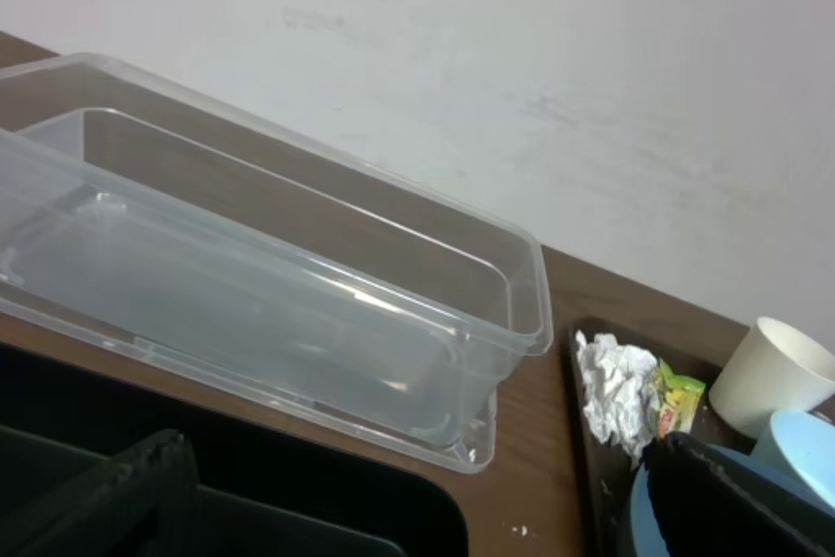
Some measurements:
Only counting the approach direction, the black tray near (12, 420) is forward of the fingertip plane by 10.8 centimeters.
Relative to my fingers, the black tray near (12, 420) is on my left.
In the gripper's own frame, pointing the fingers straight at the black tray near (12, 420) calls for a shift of 17.9 centimeters left and 8.7 centimeters down.
